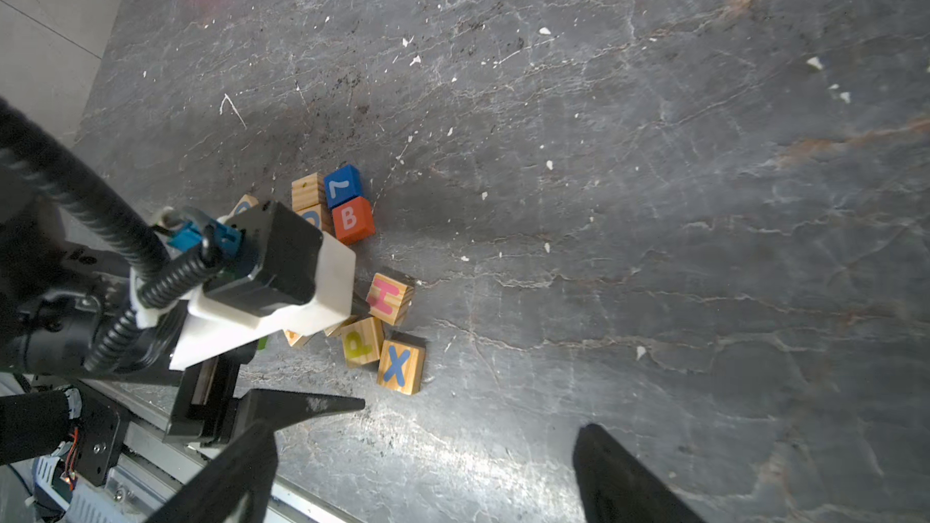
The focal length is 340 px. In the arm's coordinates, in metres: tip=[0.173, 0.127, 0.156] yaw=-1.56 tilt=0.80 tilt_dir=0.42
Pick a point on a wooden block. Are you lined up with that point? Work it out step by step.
Wooden block: at (360, 335)
Going straight down, the gripper lands at: (515, 380)
Error right in the image ≈ -0.113 m
Error up in the image ≈ 0.025 m
Image right, in the arm's axes = (cos(yaw), sin(yaw)) = (cos(-1.56), sin(-1.56)) = (0.011, -1.000)
Image up, in the arm's axes = (-sin(yaw), cos(yaw)) = (1.000, 0.011)
Move = error right · image right + error up · image up = -0.113 · (0.011, -1.000) + 0.025 · (1.000, 0.011) = (0.024, 0.113) m
Goal = tip + move = (0.173, 0.127) + (0.024, 0.113) = (0.197, 0.240) m
Distance to move = √(0.024² + 0.113²) = 0.116 m
Lined up (within 0.02 m)? 0.116 ≥ 0.02, so no
